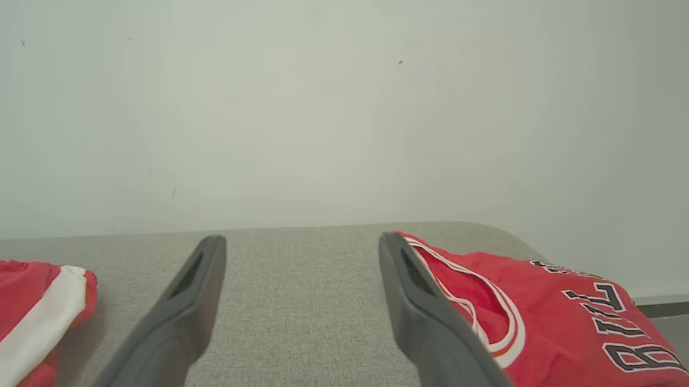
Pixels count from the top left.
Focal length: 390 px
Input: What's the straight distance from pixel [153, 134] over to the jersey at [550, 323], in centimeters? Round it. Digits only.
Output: 60
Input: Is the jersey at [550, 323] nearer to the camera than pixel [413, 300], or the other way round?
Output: pixel [413, 300]
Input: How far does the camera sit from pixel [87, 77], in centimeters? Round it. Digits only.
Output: 57
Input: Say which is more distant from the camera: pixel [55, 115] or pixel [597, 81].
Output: pixel [597, 81]
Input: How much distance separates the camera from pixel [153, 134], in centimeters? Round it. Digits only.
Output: 61
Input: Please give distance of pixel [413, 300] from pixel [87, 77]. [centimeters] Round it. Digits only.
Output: 67
